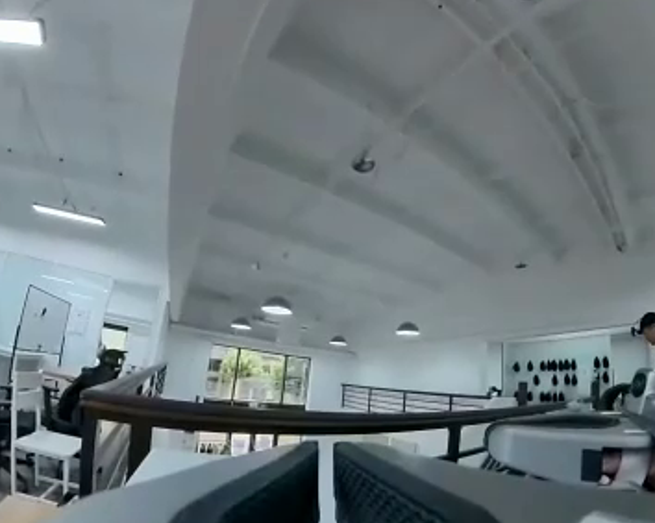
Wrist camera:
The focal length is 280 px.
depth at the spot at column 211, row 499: 5.4 cm
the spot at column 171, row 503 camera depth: 5.0 cm
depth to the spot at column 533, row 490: 4.7 cm
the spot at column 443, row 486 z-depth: 5.7 cm
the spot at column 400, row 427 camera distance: 103.9 cm
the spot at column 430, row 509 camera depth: 5.2 cm
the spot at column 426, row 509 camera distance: 5.2 cm
